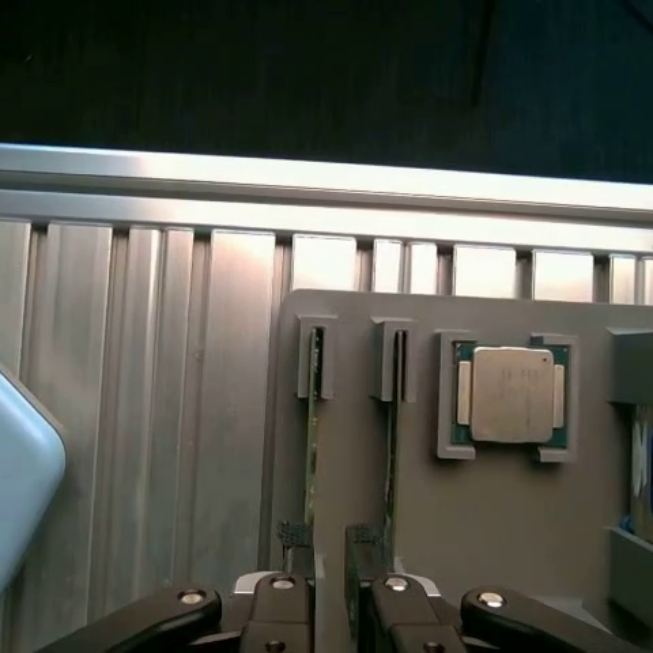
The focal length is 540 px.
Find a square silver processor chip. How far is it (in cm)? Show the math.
Location: (512, 384)
Endpoints: (512, 347), (512, 442)
Size in pixels = 442 - 347 = 95 px
True size ≈ 4.3 cm
Depth = focal length * true size / size in pixels = 540 * 4.3 / 95 = 24.4 cm
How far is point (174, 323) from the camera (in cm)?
26.0
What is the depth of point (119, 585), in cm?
25.4
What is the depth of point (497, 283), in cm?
26.4
